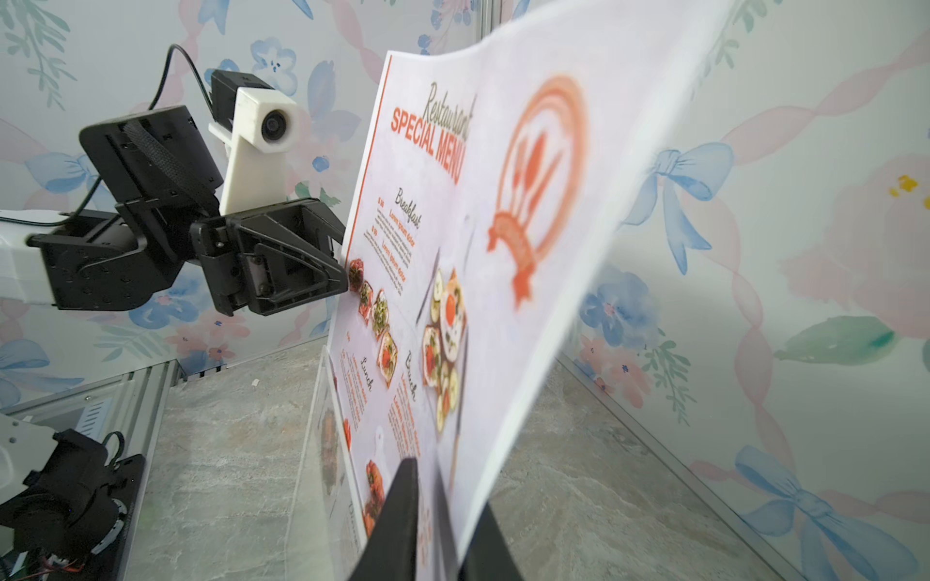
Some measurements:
[request] From the tips of the fingers, how far is it to the menu located at (x=518, y=129)?
[reply] 0.088 m.
